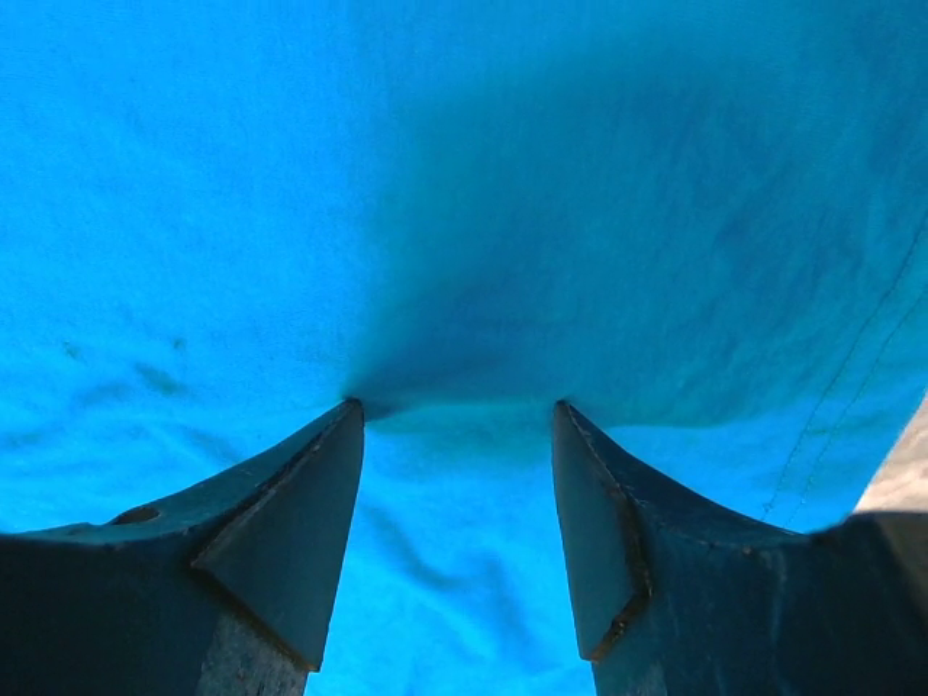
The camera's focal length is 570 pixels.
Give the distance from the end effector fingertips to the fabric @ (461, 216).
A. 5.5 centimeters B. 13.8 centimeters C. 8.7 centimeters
A
